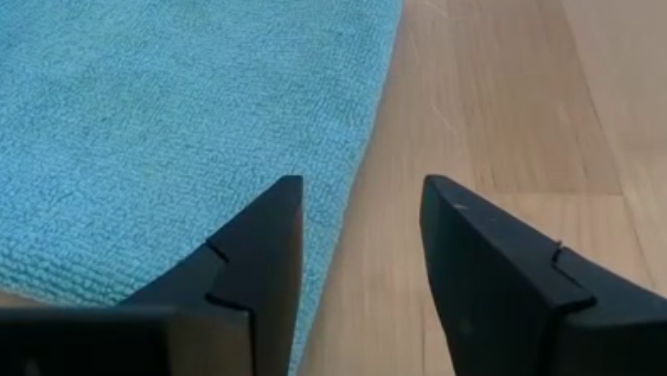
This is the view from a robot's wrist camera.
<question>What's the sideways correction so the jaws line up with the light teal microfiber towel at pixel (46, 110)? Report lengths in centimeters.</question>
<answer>Left by 10.8 cm.</answer>
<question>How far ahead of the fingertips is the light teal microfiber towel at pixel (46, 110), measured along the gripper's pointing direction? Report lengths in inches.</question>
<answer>Around 3.6 in.</answer>
